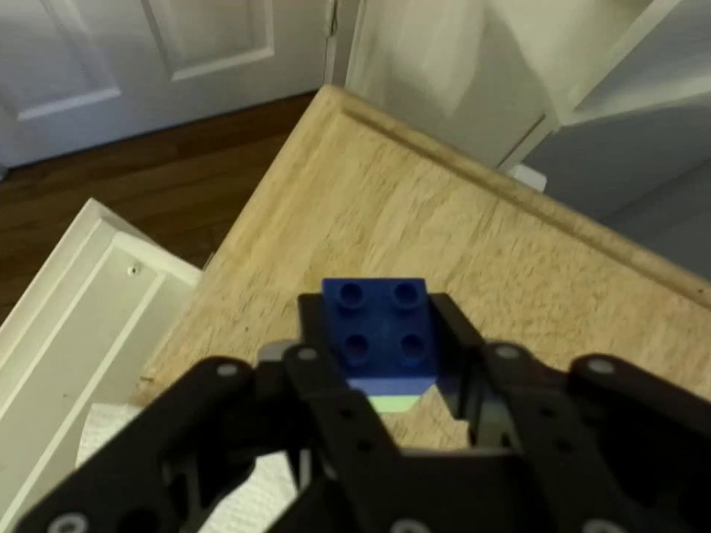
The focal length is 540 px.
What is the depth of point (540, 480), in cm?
8.0
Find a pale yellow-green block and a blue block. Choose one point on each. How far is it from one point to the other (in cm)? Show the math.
Pale yellow-green block: at (395, 402), depth ≈ 16.4 cm
Blue block: at (381, 337), depth ≈ 15.4 cm
Gap in the image plane ≈ 2.1 cm
Depth gap = 16.4 − 15.4 = 1.0 cm
Straight-line distance = √(gap in the image plane² + depth gap²) = √(2.1² + 1.0²) = 2.3 cm
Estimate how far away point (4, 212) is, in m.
1.103
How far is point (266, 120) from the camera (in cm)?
118.1
